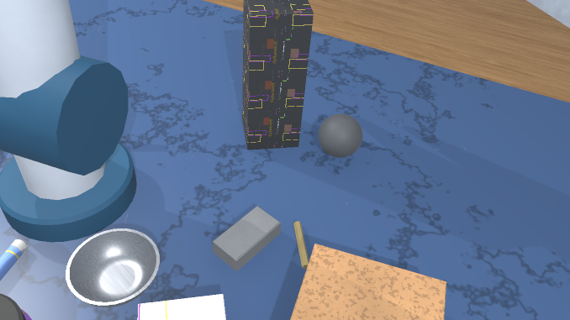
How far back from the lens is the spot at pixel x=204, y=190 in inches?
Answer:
22 inches.
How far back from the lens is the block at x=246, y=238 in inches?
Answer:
19 inches.
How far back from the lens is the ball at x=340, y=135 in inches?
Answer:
23 inches.
